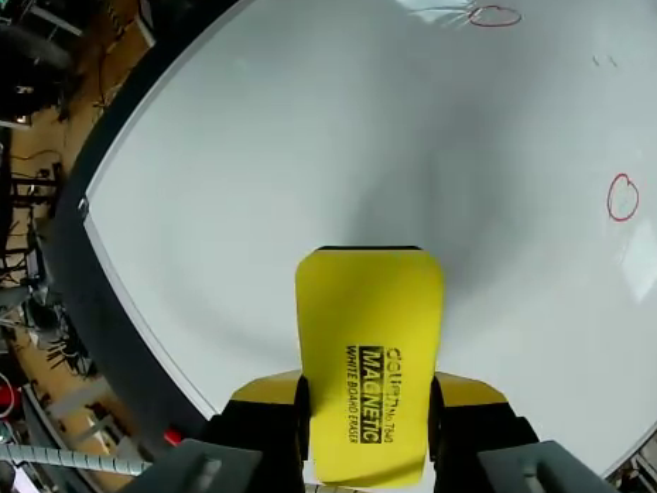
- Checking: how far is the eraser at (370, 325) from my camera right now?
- 8.7 cm
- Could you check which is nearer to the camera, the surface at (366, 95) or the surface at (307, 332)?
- The surface at (307, 332)
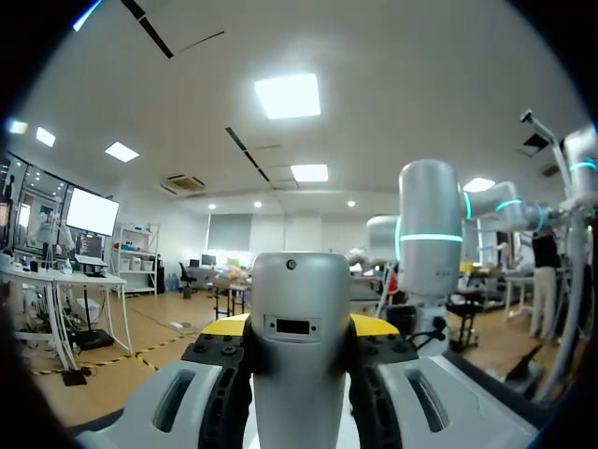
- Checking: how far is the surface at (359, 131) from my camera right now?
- 223.5 cm
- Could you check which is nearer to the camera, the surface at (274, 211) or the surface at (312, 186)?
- The surface at (312, 186)
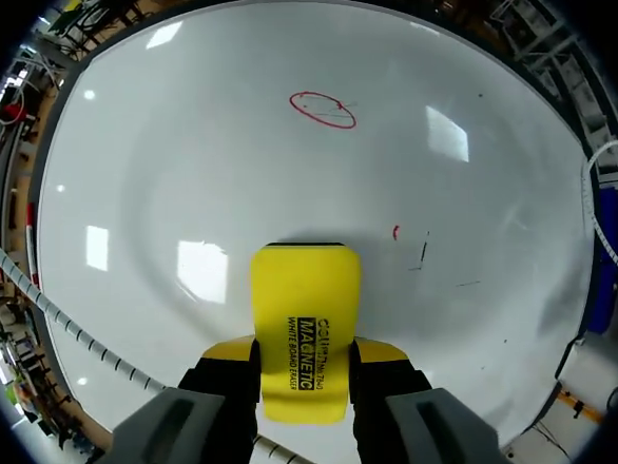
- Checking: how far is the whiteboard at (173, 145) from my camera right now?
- 12.6 cm
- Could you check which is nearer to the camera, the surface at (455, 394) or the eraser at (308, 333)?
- The eraser at (308, 333)
